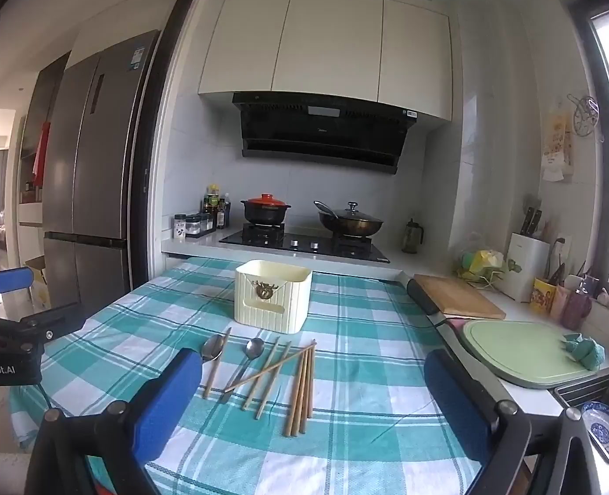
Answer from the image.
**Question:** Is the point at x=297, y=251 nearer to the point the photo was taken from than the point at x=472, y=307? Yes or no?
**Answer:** No

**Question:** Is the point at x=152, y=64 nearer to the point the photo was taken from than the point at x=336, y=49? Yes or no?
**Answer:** Yes

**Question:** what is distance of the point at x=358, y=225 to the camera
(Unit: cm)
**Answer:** 120.7

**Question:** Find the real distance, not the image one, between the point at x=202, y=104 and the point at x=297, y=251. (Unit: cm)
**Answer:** 93.7

